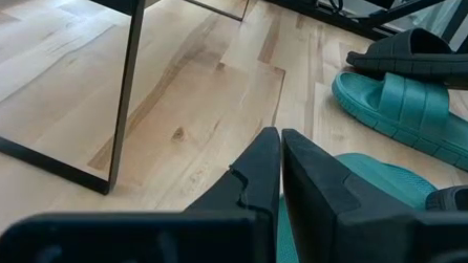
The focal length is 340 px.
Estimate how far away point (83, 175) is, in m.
0.25
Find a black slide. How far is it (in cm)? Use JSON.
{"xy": [412, 55], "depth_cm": 43.9}
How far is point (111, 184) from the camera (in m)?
0.24
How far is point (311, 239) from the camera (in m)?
0.07
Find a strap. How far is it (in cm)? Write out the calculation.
Location: (412, 100)
Edge pixels: (381, 97), (448, 113)
Span in pixels = √((448 - 381)² + (113 - 97)²) = 69 px
Actual span ≈ 8.3 cm
Distance from the camera = focal length · actual span / span in pixels = 340 · 8.3 / 69 = 40.9 cm
